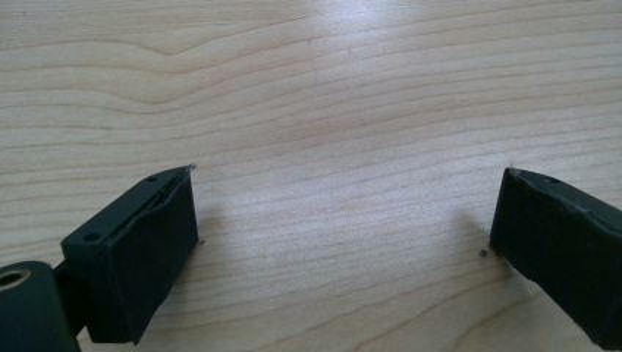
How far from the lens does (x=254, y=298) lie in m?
0.091

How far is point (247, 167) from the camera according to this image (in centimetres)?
10.9

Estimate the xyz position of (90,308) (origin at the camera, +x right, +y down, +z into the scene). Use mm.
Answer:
(-42, 25, 59)

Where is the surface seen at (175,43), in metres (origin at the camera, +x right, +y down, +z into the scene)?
(-0.057, -0.056, 0.133)

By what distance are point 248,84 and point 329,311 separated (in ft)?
0.284

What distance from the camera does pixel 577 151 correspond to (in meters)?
0.110

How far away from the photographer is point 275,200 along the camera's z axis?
10.4 centimetres

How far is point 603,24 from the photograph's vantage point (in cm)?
13.6

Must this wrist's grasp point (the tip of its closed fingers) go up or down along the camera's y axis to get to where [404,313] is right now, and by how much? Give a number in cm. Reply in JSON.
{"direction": "down", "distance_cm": 3.1}

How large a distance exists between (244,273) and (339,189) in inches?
1.55

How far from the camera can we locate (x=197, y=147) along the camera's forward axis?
112mm

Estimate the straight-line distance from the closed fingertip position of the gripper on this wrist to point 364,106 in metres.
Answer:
0.035

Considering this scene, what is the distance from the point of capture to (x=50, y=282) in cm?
5.5

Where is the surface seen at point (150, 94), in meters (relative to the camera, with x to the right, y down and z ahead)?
(-0.062, -0.032, 0.122)

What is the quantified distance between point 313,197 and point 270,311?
0.037 m

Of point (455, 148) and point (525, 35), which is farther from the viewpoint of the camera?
point (525, 35)

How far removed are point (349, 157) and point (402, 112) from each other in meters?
0.028

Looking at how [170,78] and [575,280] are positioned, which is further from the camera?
[170,78]

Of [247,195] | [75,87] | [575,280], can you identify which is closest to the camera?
[575,280]

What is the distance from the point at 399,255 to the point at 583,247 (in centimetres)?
4.4

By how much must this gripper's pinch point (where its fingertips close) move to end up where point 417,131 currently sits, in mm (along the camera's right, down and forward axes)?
(28, -24, 0)

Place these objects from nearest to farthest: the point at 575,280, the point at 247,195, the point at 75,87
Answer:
the point at 575,280
the point at 247,195
the point at 75,87

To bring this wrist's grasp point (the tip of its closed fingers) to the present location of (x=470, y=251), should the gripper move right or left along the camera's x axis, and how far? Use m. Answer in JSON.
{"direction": "right", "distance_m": 0.039}

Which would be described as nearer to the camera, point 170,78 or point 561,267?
point 561,267

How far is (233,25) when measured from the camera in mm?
137

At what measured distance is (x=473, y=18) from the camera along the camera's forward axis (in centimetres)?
13.8
